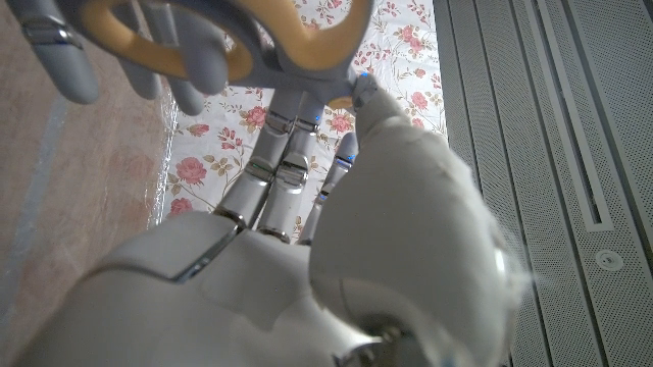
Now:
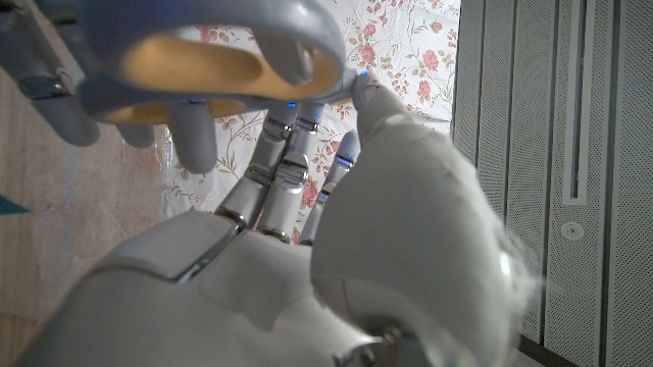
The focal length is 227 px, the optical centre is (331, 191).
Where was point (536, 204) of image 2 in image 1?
[557, 233]
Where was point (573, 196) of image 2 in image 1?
[597, 221]
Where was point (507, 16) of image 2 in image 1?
[481, 68]
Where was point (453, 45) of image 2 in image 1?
[438, 86]
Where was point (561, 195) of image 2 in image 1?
[583, 221]
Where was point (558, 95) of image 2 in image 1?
[548, 125]
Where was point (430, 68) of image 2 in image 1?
[420, 107]
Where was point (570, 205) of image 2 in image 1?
[597, 231]
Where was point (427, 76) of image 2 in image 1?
[418, 115]
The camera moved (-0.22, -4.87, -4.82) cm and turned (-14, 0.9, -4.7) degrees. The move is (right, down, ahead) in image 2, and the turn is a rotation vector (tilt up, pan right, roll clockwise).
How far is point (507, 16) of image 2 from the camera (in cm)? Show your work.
In image 1: (481, 68)
Lens distortion: small, but non-square pixels can throw off triangulation
Depth ≈ 131.2 cm
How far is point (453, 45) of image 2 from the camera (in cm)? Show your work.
In image 1: (438, 86)
Lens distortion: small, but non-square pixels can throw off triangulation
Depth ≈ 78.1 cm
